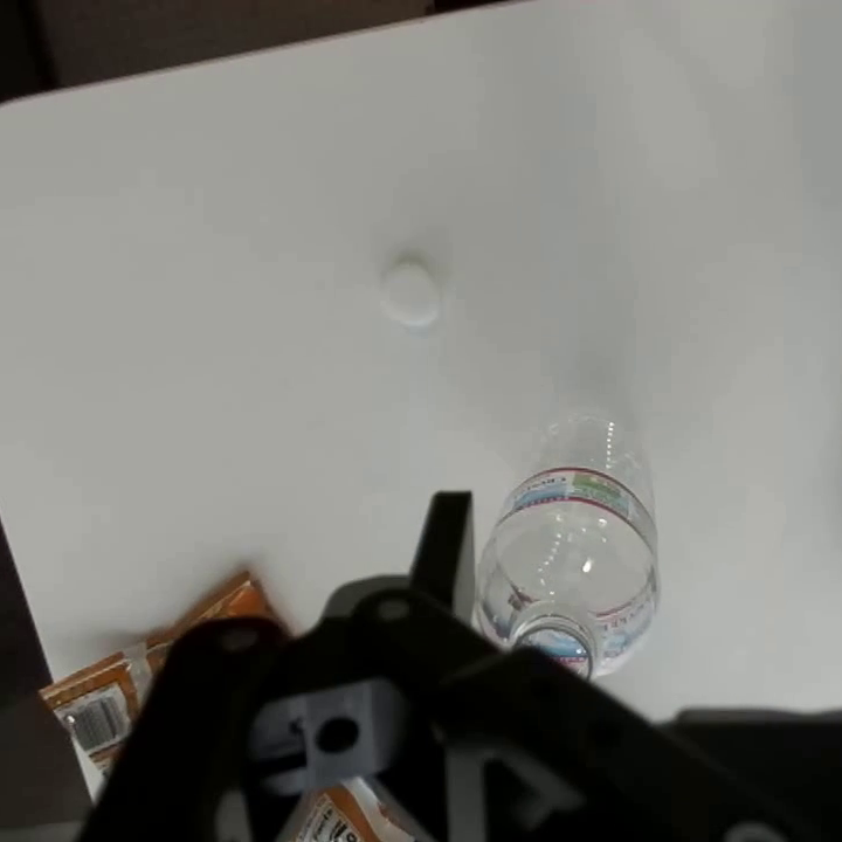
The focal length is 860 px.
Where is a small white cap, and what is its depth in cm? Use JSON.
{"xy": [411, 294], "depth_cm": 41.7}
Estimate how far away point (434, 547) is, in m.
0.134
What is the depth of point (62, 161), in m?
0.422
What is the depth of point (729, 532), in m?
0.433
